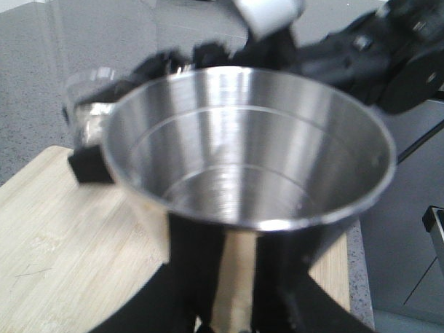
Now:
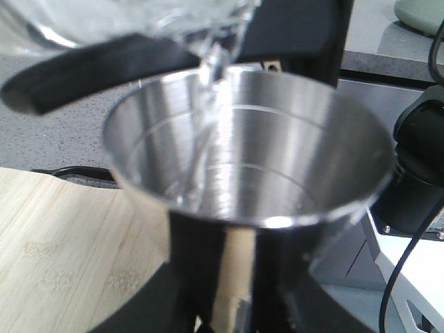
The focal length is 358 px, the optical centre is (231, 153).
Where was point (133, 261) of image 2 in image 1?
hidden
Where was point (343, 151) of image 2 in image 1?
moved
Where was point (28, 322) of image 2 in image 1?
hidden
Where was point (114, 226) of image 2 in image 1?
hidden
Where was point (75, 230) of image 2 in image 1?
hidden
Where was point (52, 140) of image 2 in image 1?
hidden
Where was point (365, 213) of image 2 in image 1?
[439, 235]
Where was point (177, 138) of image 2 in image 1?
moved
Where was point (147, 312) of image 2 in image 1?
on the gripper
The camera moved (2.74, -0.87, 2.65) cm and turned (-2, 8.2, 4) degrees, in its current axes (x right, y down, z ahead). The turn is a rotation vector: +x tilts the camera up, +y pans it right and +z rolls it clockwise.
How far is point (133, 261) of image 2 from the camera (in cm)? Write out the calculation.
Match in image 1: hidden, so can't triangulate
Estimated depth: about 24.1 cm
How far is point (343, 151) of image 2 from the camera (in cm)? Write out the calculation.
Match in image 1: it moved, so can't triangulate
Estimated depth: about 9.8 cm
